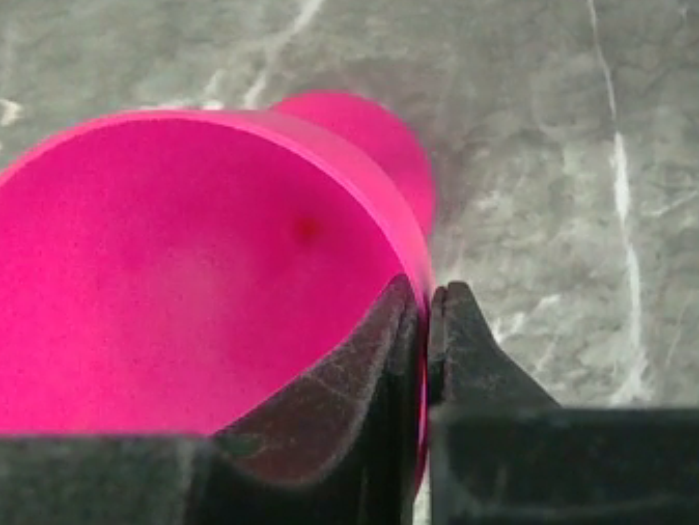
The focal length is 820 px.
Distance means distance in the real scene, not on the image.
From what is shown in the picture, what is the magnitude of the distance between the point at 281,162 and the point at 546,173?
0.519ft

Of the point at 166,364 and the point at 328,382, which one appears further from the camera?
the point at 166,364

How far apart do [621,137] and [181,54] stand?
170 millimetres

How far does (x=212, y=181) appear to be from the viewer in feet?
0.555

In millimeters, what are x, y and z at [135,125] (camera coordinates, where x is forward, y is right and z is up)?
(140, -35, 23)

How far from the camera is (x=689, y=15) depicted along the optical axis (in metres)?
0.287

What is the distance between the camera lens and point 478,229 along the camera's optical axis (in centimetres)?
30.9

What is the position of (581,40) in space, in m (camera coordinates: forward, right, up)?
(0.294, 0.087, 0.083)

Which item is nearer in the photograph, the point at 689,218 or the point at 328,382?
the point at 328,382

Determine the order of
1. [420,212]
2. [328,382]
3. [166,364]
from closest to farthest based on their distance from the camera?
[328,382], [166,364], [420,212]

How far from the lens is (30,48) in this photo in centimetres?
32.4

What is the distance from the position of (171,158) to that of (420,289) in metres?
0.056

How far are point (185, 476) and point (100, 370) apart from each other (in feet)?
0.454

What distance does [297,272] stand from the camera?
187 millimetres

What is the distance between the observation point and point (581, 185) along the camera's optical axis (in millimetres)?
301

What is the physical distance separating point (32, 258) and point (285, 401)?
0.077 m

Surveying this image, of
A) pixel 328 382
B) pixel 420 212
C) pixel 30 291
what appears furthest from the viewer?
pixel 420 212

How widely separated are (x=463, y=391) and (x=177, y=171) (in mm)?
90

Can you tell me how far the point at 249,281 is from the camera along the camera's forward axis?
0.184 m

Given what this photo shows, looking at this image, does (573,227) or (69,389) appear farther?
(573,227)

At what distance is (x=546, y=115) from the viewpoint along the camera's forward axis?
300 mm

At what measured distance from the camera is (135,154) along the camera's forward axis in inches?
5.96

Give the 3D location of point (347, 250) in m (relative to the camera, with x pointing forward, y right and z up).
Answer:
(0.186, 0.000, 0.003)
